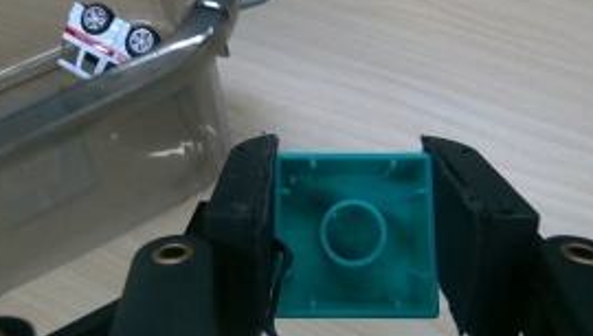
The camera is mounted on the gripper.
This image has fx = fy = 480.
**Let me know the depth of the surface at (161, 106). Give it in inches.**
~6.5 inches

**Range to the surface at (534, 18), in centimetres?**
~28.3 centimetres

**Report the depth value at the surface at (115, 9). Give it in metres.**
~0.298 metres

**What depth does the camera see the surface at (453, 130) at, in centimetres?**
~25.8 centimetres

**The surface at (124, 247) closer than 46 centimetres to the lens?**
yep

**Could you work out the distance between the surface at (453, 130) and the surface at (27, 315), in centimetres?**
~23.3 centimetres

